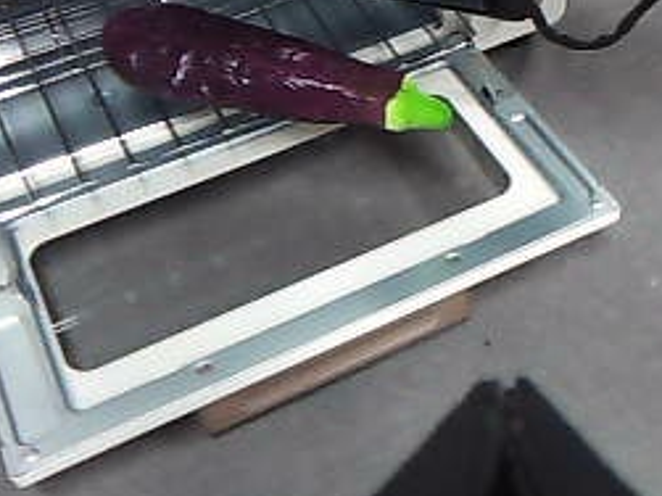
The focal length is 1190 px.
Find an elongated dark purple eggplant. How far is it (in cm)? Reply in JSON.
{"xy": [175, 51], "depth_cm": 56.4}
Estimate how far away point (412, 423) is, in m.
0.55
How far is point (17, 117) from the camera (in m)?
0.63
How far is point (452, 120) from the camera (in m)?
0.68
